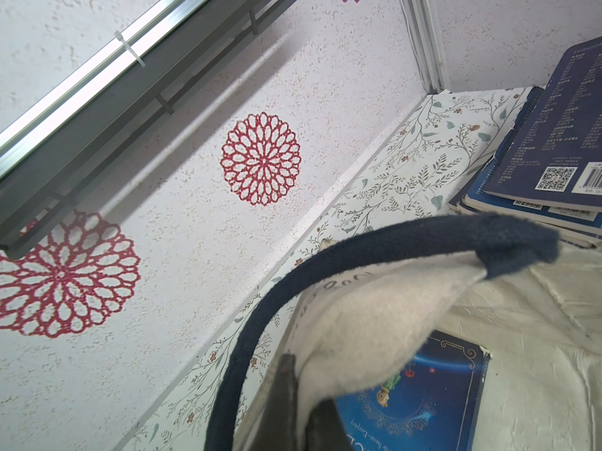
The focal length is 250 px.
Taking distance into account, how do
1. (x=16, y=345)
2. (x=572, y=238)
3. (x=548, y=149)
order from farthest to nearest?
(x=16, y=345), (x=548, y=149), (x=572, y=238)

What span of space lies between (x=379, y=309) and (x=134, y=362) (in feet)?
1.94

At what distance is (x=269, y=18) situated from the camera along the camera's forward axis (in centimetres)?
34.2

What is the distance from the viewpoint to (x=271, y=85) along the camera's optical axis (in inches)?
17.88

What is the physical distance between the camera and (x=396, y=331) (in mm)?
72

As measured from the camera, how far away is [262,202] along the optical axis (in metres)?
0.52

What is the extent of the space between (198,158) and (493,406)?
49.1 cm

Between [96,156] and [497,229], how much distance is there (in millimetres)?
363

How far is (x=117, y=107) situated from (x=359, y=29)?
0.45m

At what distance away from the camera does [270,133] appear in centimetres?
48.4

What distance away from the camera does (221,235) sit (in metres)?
0.51

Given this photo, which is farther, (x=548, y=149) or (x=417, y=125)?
(x=417, y=125)

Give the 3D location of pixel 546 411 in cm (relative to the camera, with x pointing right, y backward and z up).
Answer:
(20.8, -21.1, -14.7)

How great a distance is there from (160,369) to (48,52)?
526mm

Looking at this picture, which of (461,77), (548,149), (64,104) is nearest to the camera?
(548,149)

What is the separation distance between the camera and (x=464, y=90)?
0.55 m

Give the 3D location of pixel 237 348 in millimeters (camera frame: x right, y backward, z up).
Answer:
(-30, -119, -54)

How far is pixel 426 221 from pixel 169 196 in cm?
45.5

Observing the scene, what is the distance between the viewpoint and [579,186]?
0.25 metres

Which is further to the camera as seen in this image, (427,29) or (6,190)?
(427,29)

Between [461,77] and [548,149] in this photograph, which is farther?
[461,77]

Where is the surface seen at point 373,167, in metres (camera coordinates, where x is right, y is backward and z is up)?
(0.165, -0.572, 0.124)

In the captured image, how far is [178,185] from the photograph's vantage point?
17.34 inches
